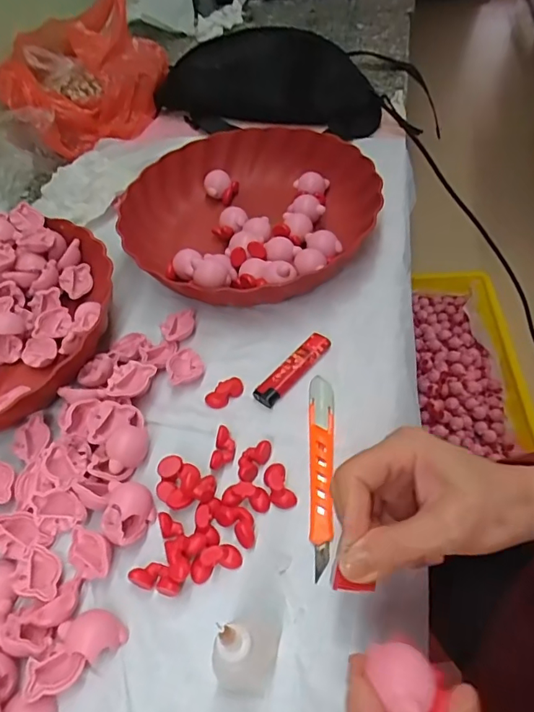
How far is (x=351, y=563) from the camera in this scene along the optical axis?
24.3 cm

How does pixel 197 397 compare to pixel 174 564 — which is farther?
pixel 197 397

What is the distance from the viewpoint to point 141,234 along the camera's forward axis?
48.5cm

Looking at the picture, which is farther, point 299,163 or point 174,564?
point 299,163

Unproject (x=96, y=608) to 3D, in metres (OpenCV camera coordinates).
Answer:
(-0.102, 0.152, 0.297)

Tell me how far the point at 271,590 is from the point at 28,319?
0.310 metres

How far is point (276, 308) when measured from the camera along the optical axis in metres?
0.435

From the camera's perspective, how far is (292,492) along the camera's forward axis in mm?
337

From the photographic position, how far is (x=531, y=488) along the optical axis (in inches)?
10.01

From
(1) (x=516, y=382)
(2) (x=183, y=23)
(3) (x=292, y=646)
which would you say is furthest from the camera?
(1) (x=516, y=382)

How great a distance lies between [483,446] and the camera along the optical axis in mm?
1048

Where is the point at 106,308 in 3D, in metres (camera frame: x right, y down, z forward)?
(-0.145, -0.043, 0.448)

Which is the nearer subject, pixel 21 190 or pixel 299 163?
pixel 299 163

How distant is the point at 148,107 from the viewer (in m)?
0.663

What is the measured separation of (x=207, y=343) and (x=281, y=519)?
0.161 m

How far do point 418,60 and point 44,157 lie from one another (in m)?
1.654

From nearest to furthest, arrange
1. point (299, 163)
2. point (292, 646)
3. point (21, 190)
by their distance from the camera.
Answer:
point (292, 646) < point (299, 163) < point (21, 190)

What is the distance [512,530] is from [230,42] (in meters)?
0.646

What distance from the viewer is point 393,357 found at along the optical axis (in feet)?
1.299

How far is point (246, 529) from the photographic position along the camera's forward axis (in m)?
0.313

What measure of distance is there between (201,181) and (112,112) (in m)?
0.186

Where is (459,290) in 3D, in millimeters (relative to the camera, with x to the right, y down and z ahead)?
(504, -171, 1300)

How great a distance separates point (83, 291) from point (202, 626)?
1.017 ft
